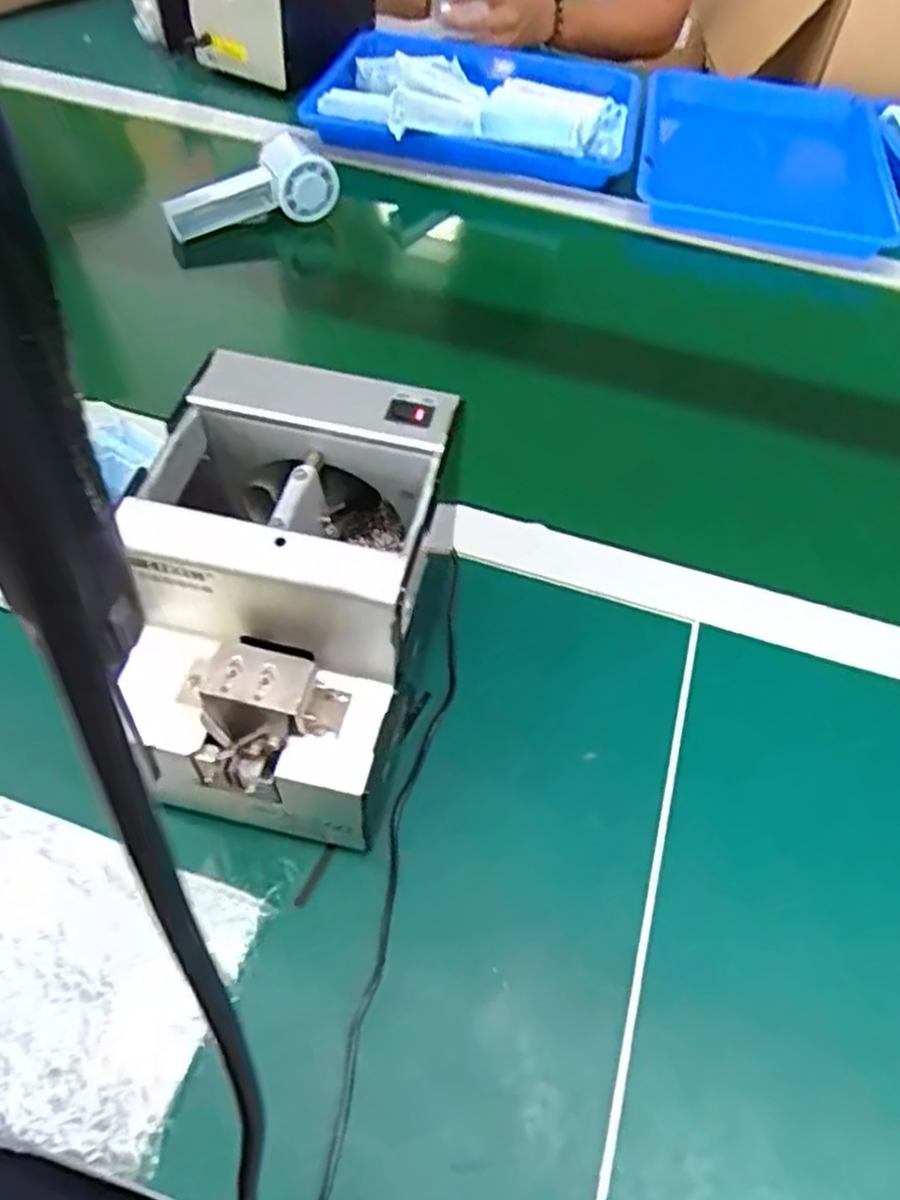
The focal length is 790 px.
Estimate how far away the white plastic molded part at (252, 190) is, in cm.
70.7
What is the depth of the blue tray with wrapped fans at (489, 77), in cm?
82.8
